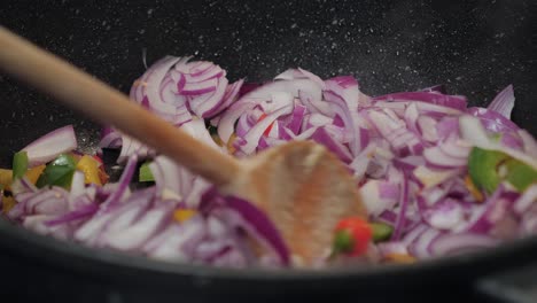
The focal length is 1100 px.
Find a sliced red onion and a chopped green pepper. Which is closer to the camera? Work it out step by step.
Sliced red onion: at (427, 98), depth ≈ 63.9 cm
Chopped green pepper: at (485, 168), depth ≈ 55.9 cm
Depths: 55.9 < 63.9
Answer: chopped green pepper
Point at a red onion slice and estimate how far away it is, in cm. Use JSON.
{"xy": [51, 146], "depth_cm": 62.6}
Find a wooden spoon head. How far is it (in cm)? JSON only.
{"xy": [301, 194], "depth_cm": 52.6}
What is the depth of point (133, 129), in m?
0.477
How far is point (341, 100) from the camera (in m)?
0.640
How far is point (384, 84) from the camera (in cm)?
68.1
